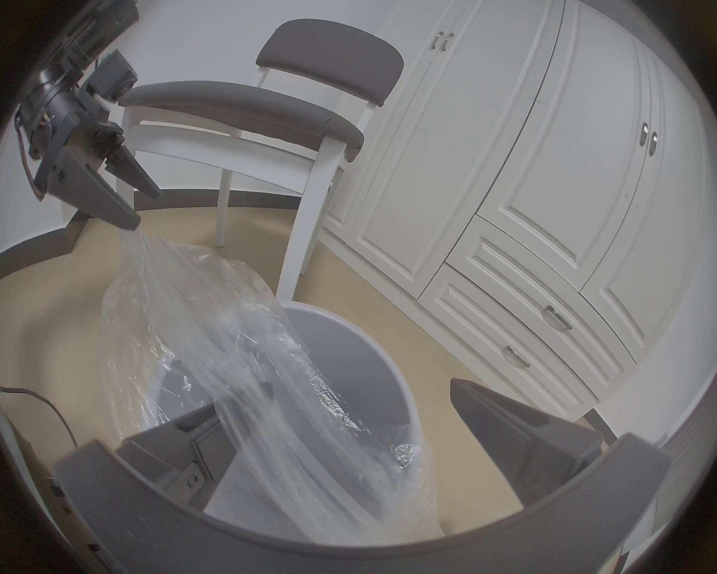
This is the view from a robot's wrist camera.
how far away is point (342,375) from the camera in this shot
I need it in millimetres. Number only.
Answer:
237
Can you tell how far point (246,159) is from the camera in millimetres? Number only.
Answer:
177
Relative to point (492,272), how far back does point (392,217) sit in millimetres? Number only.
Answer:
176
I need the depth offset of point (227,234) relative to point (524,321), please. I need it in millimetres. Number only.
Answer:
206
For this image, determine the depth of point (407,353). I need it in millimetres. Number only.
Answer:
588
